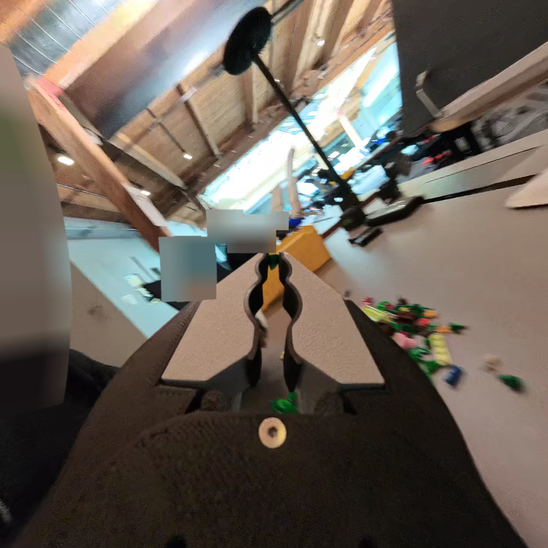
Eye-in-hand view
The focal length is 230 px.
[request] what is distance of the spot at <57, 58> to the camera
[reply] 153 cm.
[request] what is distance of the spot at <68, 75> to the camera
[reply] 189 cm.
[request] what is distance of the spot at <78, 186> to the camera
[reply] 380 cm.
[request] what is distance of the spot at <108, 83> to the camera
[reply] 201 cm.
